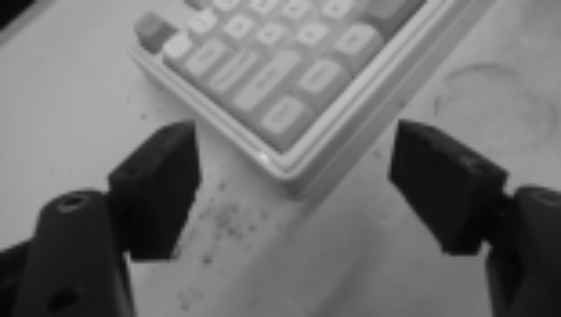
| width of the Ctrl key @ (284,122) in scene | 2.1 centimetres. |
